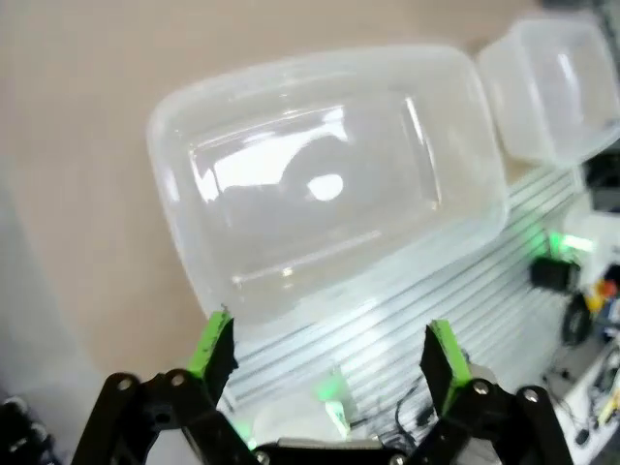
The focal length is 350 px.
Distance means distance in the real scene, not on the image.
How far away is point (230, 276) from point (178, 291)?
0.192 feet

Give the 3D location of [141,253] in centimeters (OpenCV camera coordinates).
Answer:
(-17.7, 1.7, 34.2)

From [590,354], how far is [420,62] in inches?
37.98

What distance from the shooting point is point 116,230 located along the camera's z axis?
0.331 m

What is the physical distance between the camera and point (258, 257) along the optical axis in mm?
378

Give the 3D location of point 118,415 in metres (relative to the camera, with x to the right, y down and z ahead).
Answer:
(-0.052, 0.048, 0.077)

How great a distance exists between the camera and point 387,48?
396 millimetres

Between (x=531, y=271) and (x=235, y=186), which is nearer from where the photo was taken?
(x=235, y=186)

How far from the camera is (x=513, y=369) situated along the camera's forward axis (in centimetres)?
72.2

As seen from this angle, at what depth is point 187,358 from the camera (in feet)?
1.199

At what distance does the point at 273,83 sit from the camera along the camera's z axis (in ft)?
1.187

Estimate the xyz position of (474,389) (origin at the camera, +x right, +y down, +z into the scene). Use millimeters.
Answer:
(50, 46, 91)

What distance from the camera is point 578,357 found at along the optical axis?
2.525 feet

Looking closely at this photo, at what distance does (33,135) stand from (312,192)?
32.9cm

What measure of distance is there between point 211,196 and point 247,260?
0.079 metres

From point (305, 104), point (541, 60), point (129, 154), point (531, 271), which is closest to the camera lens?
point (129, 154)

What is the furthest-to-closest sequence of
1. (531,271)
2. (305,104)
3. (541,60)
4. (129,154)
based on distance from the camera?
(531,271), (541,60), (305,104), (129,154)

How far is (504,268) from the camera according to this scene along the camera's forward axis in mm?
678

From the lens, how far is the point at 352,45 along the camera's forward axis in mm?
382

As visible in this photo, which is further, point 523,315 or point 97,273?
point 523,315

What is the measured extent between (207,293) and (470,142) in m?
0.379

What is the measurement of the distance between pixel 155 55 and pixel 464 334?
28.04 inches

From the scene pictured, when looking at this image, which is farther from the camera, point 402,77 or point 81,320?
point 402,77
